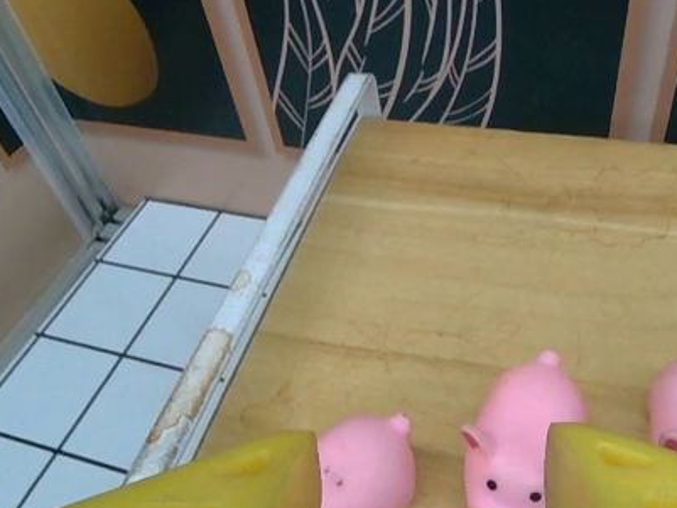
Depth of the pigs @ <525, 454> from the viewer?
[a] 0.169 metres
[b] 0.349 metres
a
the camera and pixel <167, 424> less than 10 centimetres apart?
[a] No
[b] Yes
a
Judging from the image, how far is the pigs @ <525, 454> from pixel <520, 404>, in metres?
0.014 metres
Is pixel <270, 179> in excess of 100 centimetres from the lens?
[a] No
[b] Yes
a
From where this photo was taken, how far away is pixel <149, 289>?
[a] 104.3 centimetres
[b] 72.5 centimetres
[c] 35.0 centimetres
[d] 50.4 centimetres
b
